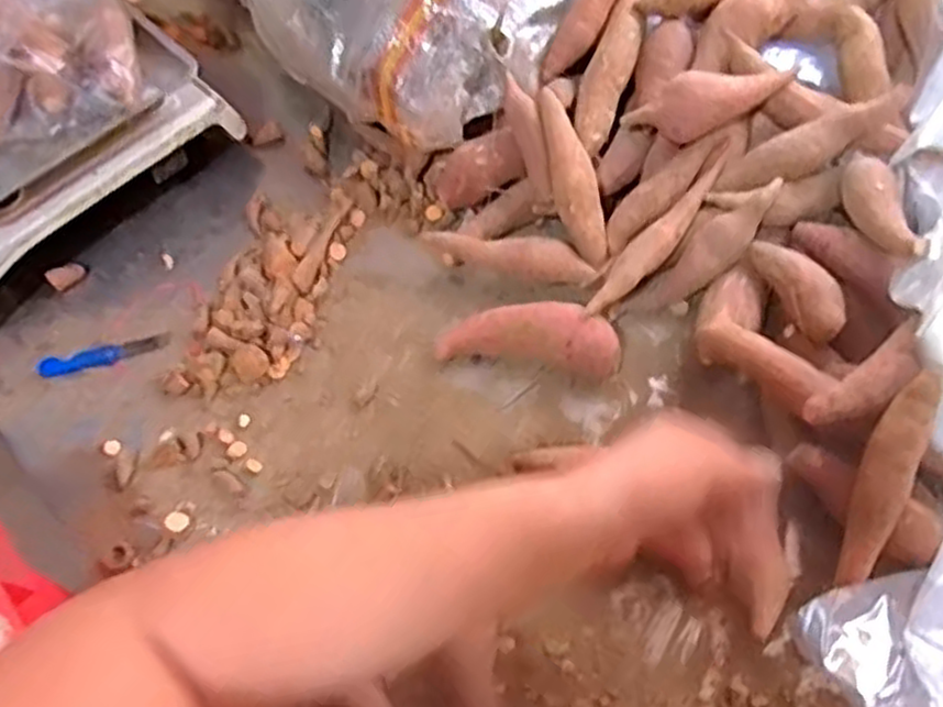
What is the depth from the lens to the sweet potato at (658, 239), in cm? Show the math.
Edge pixels: (730, 156), (586, 309)
Real size across the view ≈ 17.4 cm
Apparent size = √((730 − 586)² + (309 − 156)²) = 210 px
Focal length ≈ 790 px
Distance from the camera = focal length × real size / apparent size = 790 × 17.4 / 210 = 65.5 cm
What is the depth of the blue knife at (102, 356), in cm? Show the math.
Edge pixels: (35, 372), (168, 341)
Real size across the view ≈ 11.9 cm
Apparent size = √((168 − 35)² + (372 − 341)²) = 137 px
Distance from the camera = focal length × real size / apparent size = 790 × 11.9 / 137 = 68.6 cm
